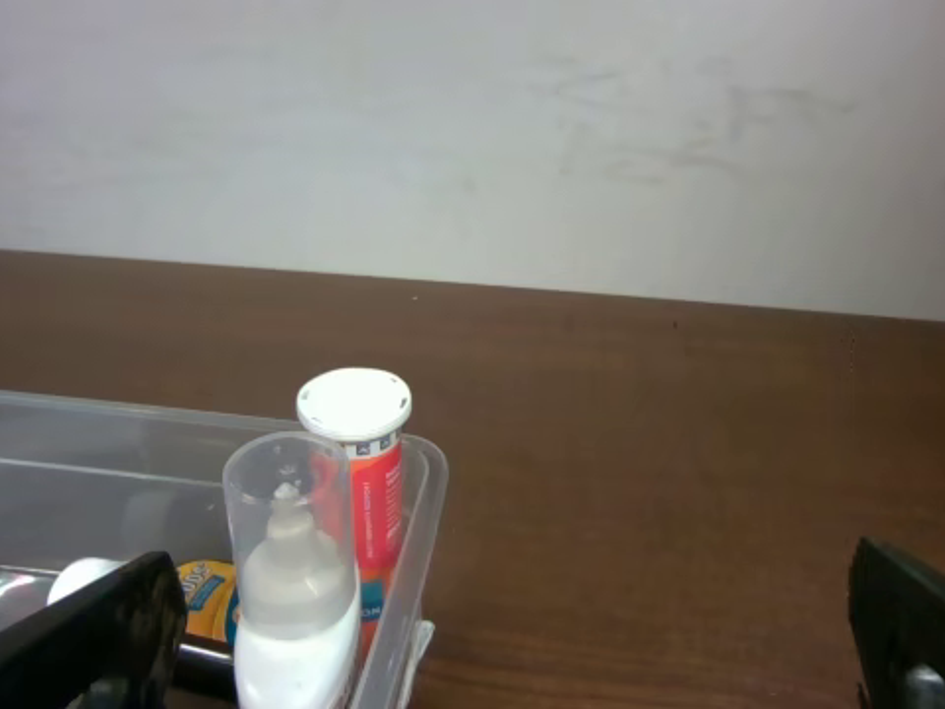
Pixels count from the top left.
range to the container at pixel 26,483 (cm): 27.4
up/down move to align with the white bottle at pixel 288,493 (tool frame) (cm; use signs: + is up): -2.3
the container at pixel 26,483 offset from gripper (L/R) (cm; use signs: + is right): -20.2
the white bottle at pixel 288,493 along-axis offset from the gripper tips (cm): 5.3
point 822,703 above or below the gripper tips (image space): below
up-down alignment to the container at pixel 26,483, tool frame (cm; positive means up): -9.5
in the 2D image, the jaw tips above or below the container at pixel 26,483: below
